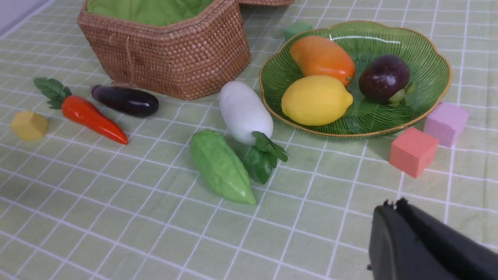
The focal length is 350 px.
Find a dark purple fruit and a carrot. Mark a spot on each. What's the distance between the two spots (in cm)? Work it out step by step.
Dark purple fruit: at (134, 102), depth: about 52.8 cm
Carrot: at (82, 113), depth: about 53.5 cm
Difference in the image plane: about 8.1 cm
Depth difference = 53.5 - 52.8 = 0.7 cm
Total distance = sqrt(difference in the image plane^2 + depth difference^2) = sqrt(8.1^2 + 0.7^2) = 8.1 cm
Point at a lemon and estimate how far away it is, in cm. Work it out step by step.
Position in the image: (317, 99)
Edges: (281, 100), (353, 100)
Span in the image = 353 - 281 = 72 px
True span: about 9.0 cm
Distance from the camera = focal length * true span / span in the image = 350 * 9.0 / 72 = 43.8 cm
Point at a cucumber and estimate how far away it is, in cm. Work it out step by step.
Position in the image: (218, 163)
Edges: (207, 182), (239, 158)
Span in the image = sqrt((239 - 207)^2 + (182 - 158)^2) = 40 px
True span: about 4.7 cm
Distance from the camera = focal length * true span / span in the image = 350 * 4.7 / 40 = 41.1 cm
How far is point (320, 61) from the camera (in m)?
0.481
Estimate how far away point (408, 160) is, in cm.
38.7
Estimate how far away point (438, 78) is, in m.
0.458
